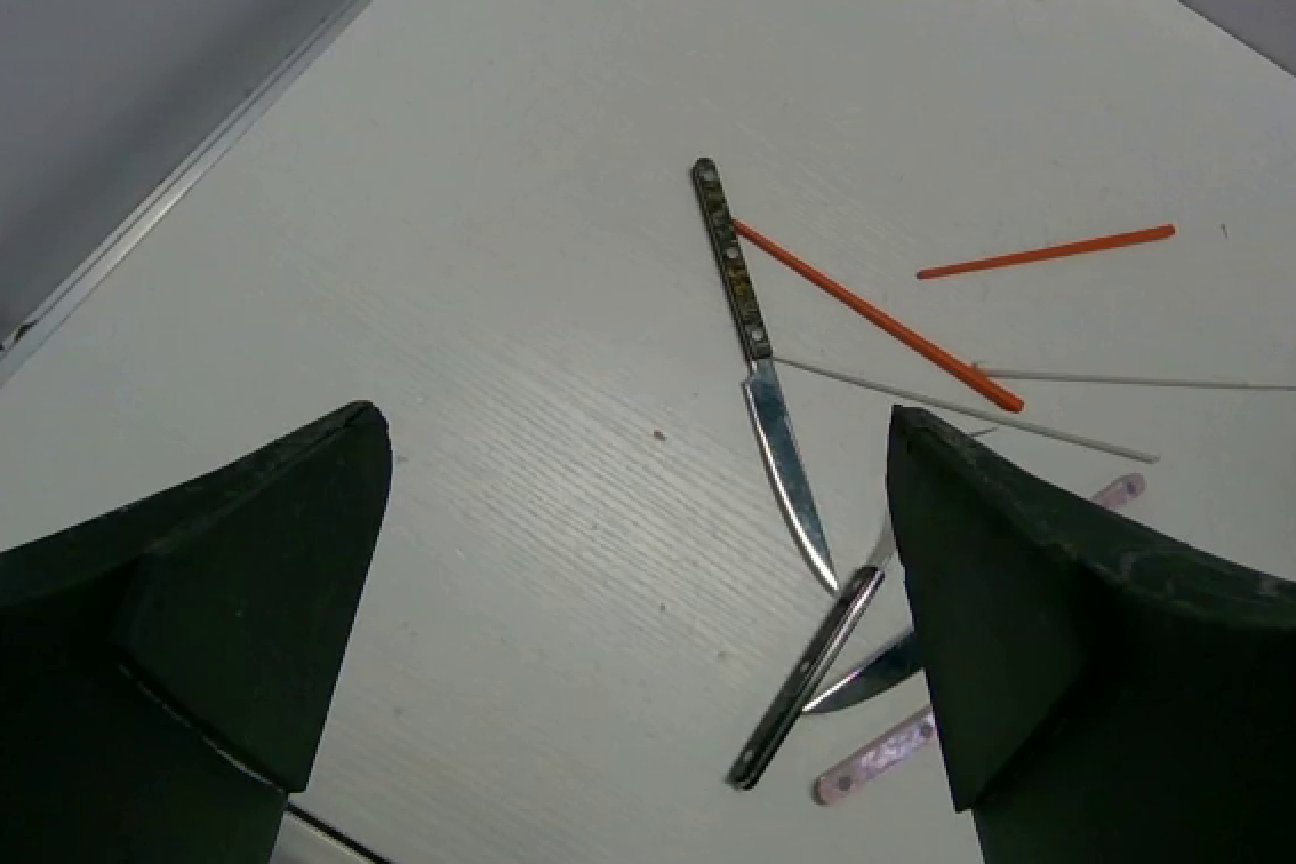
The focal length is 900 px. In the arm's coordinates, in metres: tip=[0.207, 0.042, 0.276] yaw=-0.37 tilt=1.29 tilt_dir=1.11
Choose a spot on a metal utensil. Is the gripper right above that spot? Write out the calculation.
Metal utensil: pixel (862, 584)
Spot straight below the gripper: (484, 592)
Offset right in the picture ~ 0.178 m
Offset up in the picture ~ 0.008 m
Picture right, in the arm's axes = (cos(yaw), sin(yaw)) = (cos(-0.37), sin(-0.37)) = (0.932, -0.362)
Picture up, in the arm's axes = (-sin(yaw), cos(yaw)) = (0.362, 0.932)
Move = offset right * picture right + offset up * picture up = 0.178 * (0.932, -0.362) + 0.008 * (0.362, 0.932) = (0.169, -0.057) m
Target = tip + move = (0.207, 0.042) + (0.169, -0.057) = (0.376, -0.015) m
Distance to move = sqrt(0.169**2 + (-0.057)**2) = 0.178 m
Lined up (within 0.02 m)? 0.178 >= 0.02, so no
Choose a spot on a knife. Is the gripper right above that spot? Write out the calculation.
Knife: pixel (762, 385)
Spot straight below the gripper: (484, 592)
Offset right in the picture ~ 0.130 m
Offset up in the picture ~ 0.104 m
Picture right, in the arm's axes = (cos(yaw), sin(yaw)) = (cos(-0.37), sin(-0.37)) = (0.932, -0.362)
Picture up, in the arm's axes = (-sin(yaw), cos(yaw)) = (0.362, 0.932)
Move = offset right * picture right + offset up * picture up = 0.130 * (0.932, -0.362) + 0.104 * (0.362, 0.932) = (0.159, 0.050) m
Target = tip + move = (0.207, 0.042) + (0.159, 0.050) = (0.366, 0.092) m
Distance to move = sqrt(0.159**2 + 0.050**2) = 0.167 m
Lined up (within 0.02 m)? 0.167 >= 0.02, so no
